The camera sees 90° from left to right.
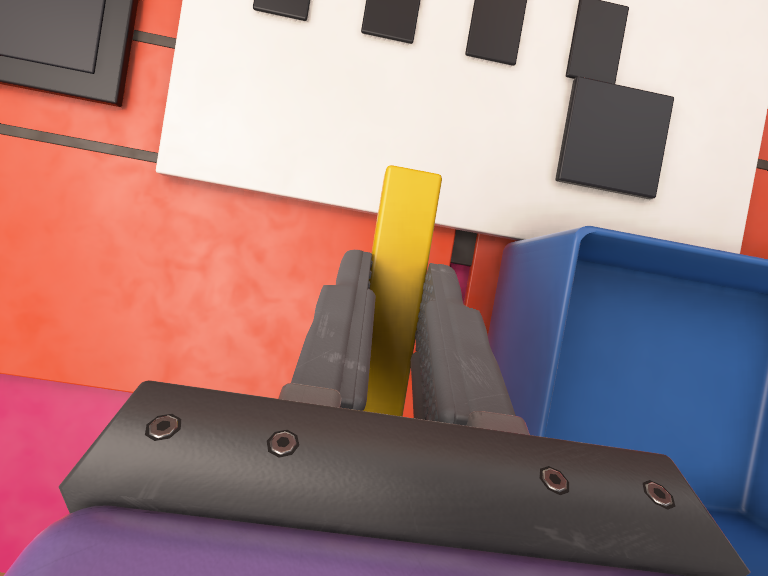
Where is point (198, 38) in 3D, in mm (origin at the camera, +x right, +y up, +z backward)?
(-152, 205, -315)

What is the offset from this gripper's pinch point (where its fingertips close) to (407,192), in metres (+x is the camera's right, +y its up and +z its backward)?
(0.005, 0.036, 0.008)

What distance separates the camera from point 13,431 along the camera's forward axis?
34.1cm

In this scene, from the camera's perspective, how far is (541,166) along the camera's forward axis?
336mm

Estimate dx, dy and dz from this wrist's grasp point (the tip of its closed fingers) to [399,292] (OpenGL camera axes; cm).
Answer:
(0.2, -0.2, 0.7)

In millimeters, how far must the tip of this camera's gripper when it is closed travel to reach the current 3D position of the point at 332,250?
196

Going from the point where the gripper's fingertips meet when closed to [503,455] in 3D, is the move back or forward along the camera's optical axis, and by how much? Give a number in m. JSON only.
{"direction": "back", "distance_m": 0.090}

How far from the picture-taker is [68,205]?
32.5cm

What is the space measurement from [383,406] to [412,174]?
0.089 metres

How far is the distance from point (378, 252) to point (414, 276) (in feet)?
0.054

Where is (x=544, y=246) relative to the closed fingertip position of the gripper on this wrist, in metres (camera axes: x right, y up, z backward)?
(0.107, 0.029, -0.113)

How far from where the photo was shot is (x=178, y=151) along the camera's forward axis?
31.7cm

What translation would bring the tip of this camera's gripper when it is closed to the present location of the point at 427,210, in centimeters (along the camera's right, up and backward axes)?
(1.2, 2.9, 0.7)

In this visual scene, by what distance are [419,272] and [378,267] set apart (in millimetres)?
16

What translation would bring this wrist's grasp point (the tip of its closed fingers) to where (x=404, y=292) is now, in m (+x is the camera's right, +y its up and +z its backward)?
(0.004, -0.002, 0.007)

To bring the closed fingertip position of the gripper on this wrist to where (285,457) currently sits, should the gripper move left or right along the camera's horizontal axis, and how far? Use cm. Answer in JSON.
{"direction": "left", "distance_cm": 1.9}

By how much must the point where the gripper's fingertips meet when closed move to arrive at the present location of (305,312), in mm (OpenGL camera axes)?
(-74, -22, -187)

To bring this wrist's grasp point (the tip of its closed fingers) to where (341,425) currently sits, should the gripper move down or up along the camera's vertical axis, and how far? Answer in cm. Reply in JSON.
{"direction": "down", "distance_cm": 2.3}

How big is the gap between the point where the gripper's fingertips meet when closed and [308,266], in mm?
200

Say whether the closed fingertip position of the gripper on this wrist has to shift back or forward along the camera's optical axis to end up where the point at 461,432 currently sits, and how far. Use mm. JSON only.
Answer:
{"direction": "back", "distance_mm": 87}
